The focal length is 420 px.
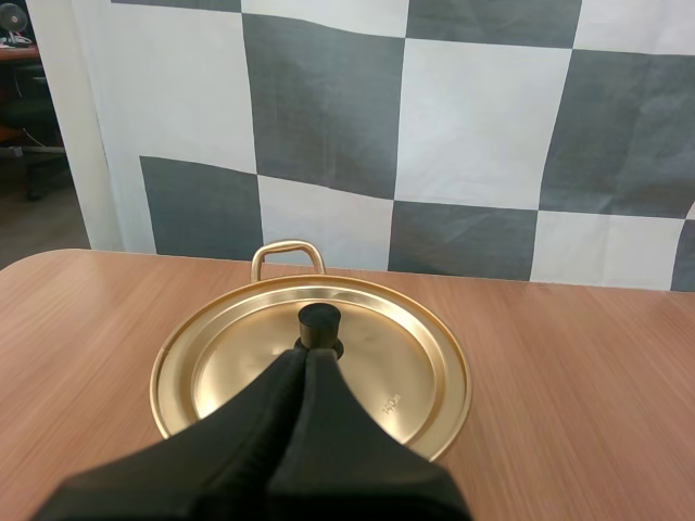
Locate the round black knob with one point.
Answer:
(317, 321)

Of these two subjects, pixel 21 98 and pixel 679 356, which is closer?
pixel 679 356

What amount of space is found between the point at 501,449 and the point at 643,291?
0.299 meters

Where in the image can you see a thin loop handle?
(288,246)

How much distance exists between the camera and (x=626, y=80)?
15.78 inches

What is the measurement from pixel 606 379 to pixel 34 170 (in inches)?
132.92

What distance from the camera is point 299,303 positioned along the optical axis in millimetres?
296

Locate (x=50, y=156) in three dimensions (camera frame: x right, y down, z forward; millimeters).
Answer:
(-2055, -694, 2817)

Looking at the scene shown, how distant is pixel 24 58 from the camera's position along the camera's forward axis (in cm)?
271.3

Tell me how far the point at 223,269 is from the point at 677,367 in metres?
0.428

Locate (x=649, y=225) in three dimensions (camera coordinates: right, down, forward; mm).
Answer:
(315, -37, 446)

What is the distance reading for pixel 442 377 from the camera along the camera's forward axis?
232 millimetres

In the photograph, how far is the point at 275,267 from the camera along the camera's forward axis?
45.4 centimetres

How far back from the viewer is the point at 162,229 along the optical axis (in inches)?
21.36

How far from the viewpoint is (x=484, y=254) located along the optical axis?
1.506 feet

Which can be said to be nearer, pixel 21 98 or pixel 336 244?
pixel 336 244

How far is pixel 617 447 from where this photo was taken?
276 mm

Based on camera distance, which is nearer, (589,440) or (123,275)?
(589,440)

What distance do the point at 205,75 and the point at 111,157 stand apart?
0.572 ft
